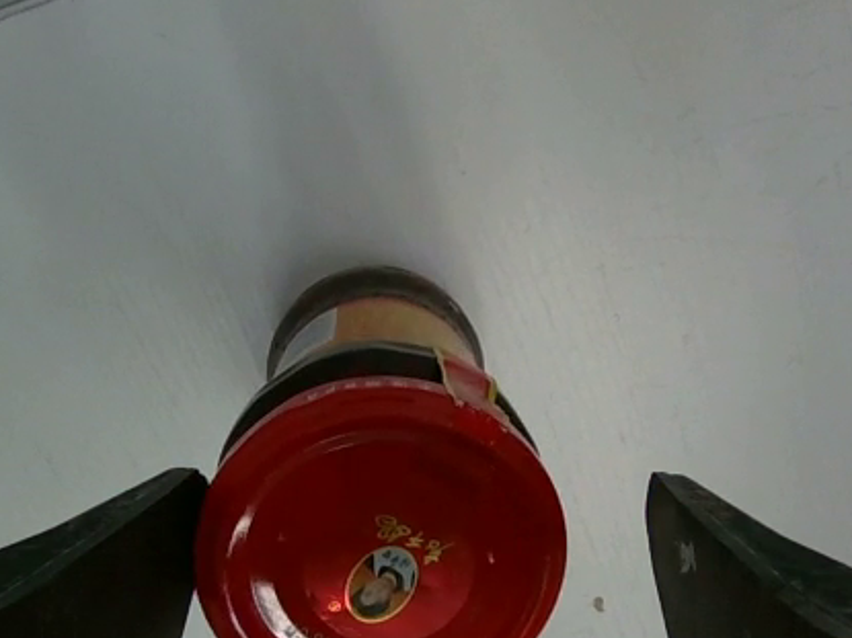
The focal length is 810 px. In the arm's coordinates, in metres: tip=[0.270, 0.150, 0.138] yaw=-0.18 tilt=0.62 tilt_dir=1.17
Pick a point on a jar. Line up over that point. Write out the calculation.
Jar: at (380, 544)
Going straight down, the gripper lands at: (423, 487)
Offset right in the picture ≈ -0.008 m
Offset up in the picture ≈ -0.006 m
Picture right, in the arm's axes = (cos(yaw), sin(yaw)) = (cos(-0.18), sin(-0.18)) = (0.984, -0.179)
Picture up, in the arm's axes = (-sin(yaw), cos(yaw)) = (0.179, 0.984)
Move = offset right × picture right + offset up × picture up = -0.008 × (0.984, -0.179) + (-0.006) × (0.179, 0.984) = (-0.009, -0.004) m
Goal = tip + move = (0.270, 0.150) + (-0.009, -0.004) = (0.261, 0.146) m
Distance to move = √((-0.009)² + (-0.004)²) = 0.010 m
Already lined up (within 0.02 m)? 0.010 < 0.02, so yes
